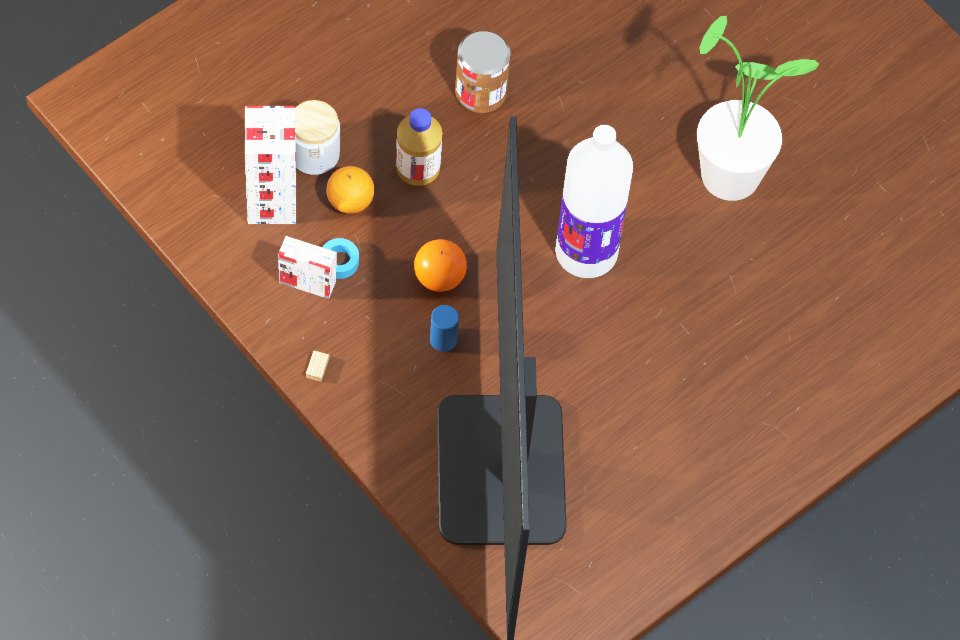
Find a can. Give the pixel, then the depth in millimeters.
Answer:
(482, 71), 4334 millimeters

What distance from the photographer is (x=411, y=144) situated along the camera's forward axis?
4285mm

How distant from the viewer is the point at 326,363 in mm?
4220

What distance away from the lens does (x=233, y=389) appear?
4.91 meters

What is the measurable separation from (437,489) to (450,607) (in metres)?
0.64

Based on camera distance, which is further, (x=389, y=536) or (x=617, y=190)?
(x=389, y=536)

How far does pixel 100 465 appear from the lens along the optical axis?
4.83 m

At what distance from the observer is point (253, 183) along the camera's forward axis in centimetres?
422.9

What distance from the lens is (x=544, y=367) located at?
4243 millimetres

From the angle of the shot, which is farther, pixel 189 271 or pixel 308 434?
pixel 308 434

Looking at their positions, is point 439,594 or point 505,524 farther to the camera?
point 439,594

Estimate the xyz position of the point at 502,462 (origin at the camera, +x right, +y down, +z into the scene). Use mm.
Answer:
(29, 187, 4054)

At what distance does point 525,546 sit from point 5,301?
1.54 metres

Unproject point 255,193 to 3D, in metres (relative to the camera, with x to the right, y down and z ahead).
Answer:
(-0.308, -0.174, 4.253)

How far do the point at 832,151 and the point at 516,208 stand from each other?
2.454ft

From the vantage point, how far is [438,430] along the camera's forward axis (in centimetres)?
418.1

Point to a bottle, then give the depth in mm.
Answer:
[418,148], 4286 mm

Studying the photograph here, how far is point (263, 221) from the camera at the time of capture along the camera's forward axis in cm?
432.2

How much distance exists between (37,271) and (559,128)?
3.346 feet
